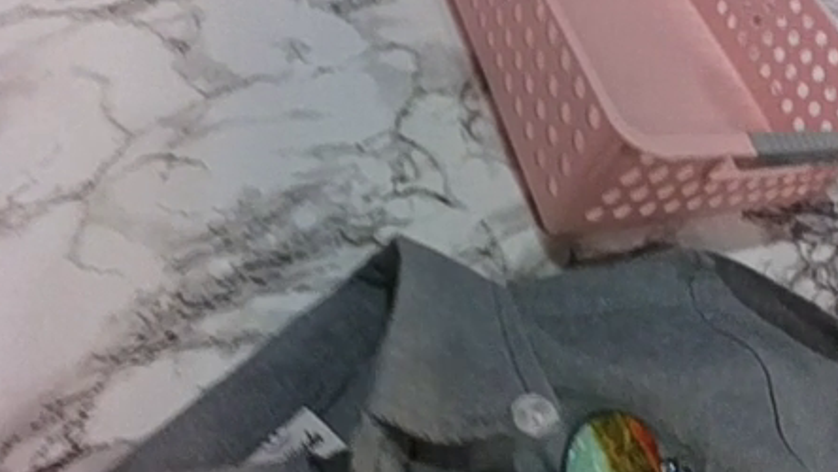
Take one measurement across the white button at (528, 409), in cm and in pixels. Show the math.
Real span ≈ 1.4 cm
Edge pixels: (517, 397), (550, 431)
Span in pixels = √((550 − 517)² + (431 − 397)²) = 47 px
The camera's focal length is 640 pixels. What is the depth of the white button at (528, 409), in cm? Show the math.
Depth = focal length × real span ÷ span in pixels = 640 × 1.4 ÷ 47 = 19.1 cm
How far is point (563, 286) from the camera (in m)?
0.27
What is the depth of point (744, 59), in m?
0.40
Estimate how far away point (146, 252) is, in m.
0.23
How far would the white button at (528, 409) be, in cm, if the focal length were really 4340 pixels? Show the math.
Depth = focal length × real span ÷ span in pixels = 4340 × 1.4 ÷ 47 = 129.3 cm
